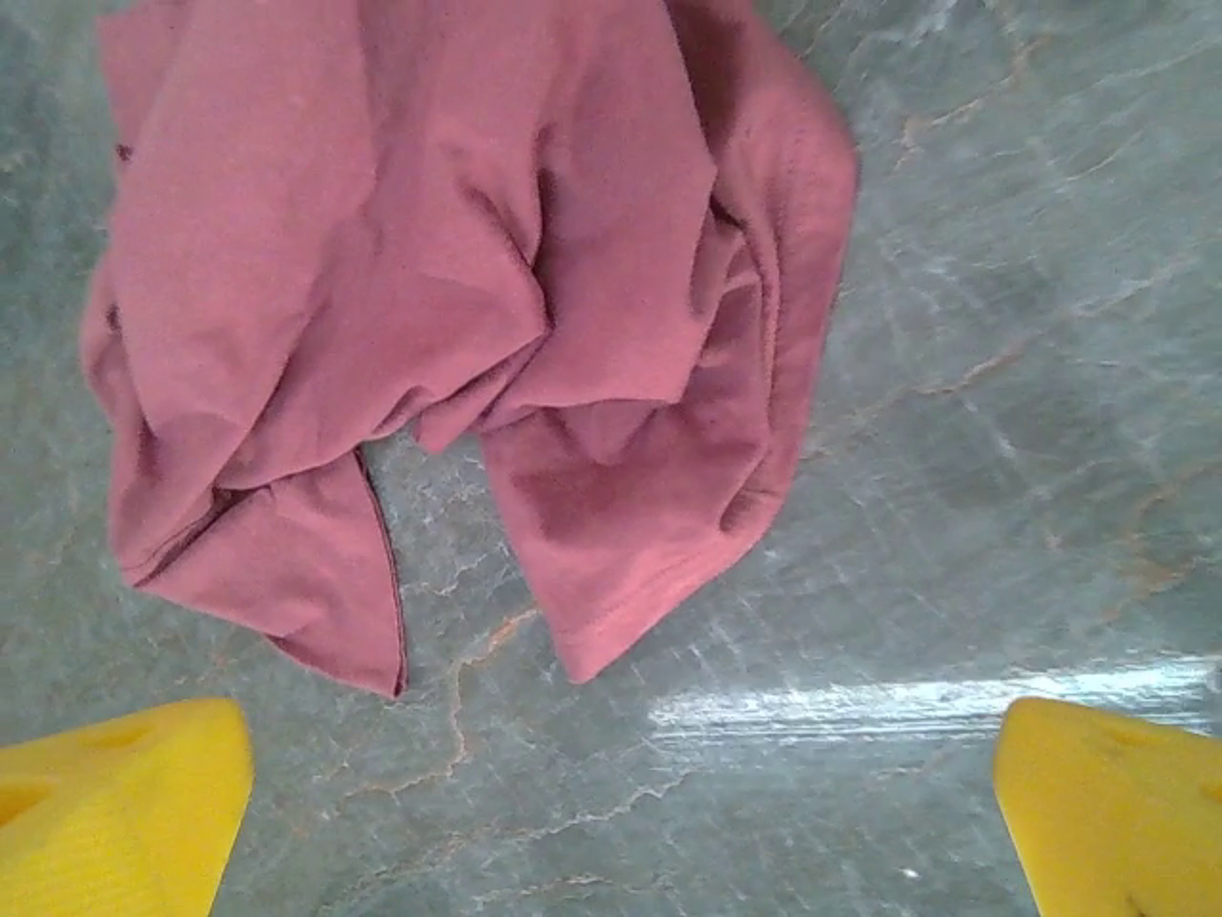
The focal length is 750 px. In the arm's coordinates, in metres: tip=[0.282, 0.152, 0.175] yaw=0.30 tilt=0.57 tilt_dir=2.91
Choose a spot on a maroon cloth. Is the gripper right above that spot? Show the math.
Maroon cloth: pixel (545, 228)
Going straight down, the gripper lands at: (869, 487)
Gap right in the image ≈ -0.092 m
Gap up in the image ≈ 0.079 m
Image right, in the arm's axes = (cos(yaw), sin(yaw)) = (cos(0.30), sin(0.30)) = (0.955, 0.296)
Image up, in the arm's axes = (-sin(yaw), cos(yaw)) = (-0.296, 0.955)
Move = gap right × image right + gap up × image up = -0.092 × (0.955, 0.296) + 0.079 × (-0.296, 0.955) = (-0.111, 0.048) m
New position = tip + move = (0.282, 0.152) + (-0.111, 0.048) = (0.171, 0.200) m
Length of the move = √((-0.111)² + 0.048²) = 0.121 m
Lined up (within 0.02 m)? 0.121 ≥ 0.02, so no
